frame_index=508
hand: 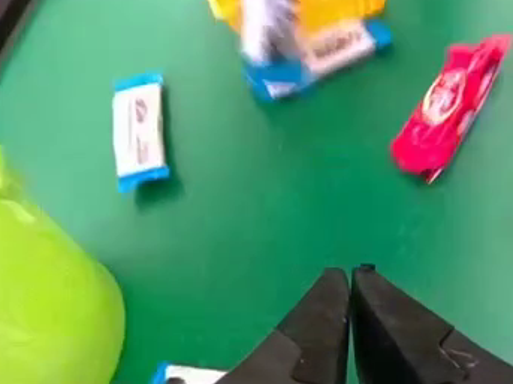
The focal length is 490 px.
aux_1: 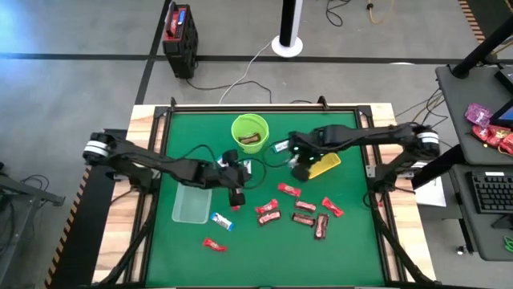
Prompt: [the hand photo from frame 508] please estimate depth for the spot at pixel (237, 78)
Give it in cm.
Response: 33.0 centimetres

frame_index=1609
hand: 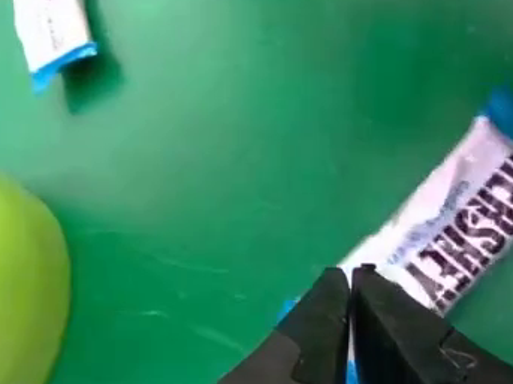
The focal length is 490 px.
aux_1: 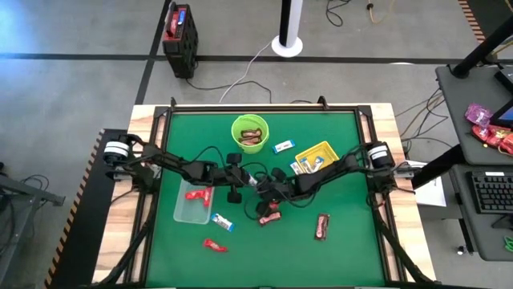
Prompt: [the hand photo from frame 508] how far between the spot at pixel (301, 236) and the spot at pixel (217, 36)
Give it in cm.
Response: 17.7 centimetres

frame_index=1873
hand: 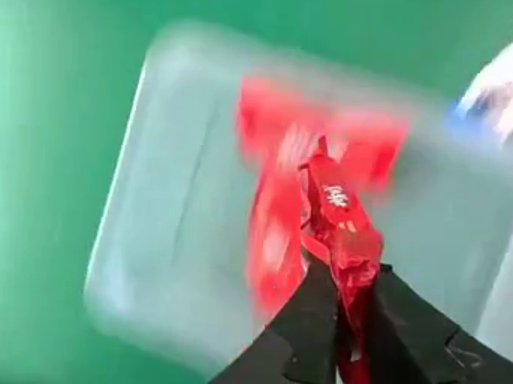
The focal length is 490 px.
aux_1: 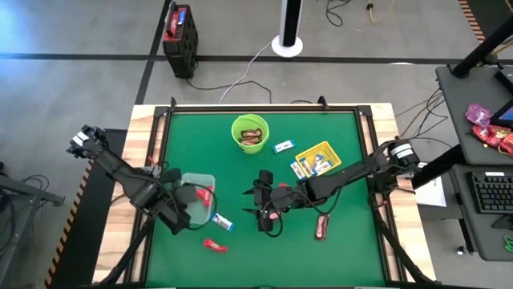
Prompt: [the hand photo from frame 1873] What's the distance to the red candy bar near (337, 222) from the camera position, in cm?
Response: 11.2 centimetres

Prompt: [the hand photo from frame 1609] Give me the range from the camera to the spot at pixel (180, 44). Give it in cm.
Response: 20.3 centimetres

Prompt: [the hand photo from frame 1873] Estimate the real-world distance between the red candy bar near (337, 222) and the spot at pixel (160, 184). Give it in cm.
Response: 19.0 centimetres

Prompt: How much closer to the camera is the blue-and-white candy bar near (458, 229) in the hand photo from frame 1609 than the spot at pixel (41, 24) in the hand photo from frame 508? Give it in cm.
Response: 31.6 centimetres

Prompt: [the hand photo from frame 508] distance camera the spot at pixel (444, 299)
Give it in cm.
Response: 21.5 centimetres

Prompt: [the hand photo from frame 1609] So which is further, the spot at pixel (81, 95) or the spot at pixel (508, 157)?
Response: the spot at pixel (81, 95)

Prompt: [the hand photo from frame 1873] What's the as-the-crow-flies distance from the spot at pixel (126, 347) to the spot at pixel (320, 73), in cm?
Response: 19.7 centimetres

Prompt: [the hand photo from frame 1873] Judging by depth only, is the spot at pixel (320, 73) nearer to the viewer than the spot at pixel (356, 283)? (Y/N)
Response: N

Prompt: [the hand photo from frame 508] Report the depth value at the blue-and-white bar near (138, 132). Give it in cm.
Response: 31.7 centimetres

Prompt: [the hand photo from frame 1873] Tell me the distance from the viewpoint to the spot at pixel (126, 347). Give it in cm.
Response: 29.8 centimetres

